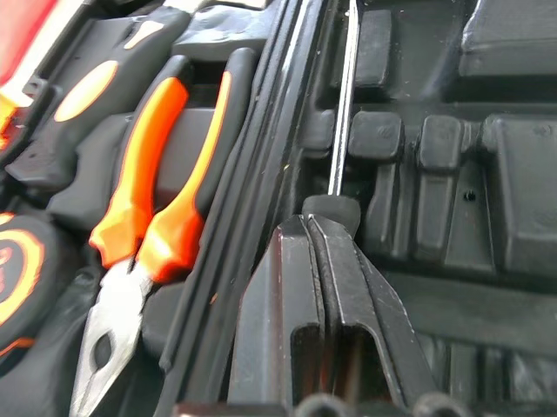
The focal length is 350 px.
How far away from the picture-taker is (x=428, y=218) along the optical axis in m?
0.104

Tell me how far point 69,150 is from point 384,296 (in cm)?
15.1

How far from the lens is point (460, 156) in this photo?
10.7 cm

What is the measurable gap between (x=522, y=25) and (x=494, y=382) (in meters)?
0.117

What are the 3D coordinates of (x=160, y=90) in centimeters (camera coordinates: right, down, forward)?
(-5.3, -5.4, 15.4)

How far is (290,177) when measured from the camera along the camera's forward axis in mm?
118

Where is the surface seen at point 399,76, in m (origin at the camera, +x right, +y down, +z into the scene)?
(0.048, -0.053, 0.135)

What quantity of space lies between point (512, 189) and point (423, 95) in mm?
53

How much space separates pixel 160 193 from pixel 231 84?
0.052 meters

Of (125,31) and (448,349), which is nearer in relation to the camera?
(448,349)

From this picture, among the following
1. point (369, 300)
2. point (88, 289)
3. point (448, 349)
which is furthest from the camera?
point (88, 289)

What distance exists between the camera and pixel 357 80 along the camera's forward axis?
13.6cm

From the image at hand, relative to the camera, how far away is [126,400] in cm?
10.9

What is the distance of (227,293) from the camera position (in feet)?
0.337

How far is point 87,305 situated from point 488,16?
18.0cm

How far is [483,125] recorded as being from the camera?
11.0 cm

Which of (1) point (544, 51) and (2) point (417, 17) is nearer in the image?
(1) point (544, 51)

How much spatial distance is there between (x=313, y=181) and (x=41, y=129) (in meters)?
0.144

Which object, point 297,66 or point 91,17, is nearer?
point 297,66

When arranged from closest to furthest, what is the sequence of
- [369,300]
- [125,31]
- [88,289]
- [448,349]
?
1. [369,300]
2. [448,349]
3. [88,289]
4. [125,31]

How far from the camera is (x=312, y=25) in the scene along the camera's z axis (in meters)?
0.141

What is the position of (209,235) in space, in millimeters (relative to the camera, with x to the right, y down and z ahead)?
(-22, 8, 110)

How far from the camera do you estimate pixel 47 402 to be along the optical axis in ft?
0.360
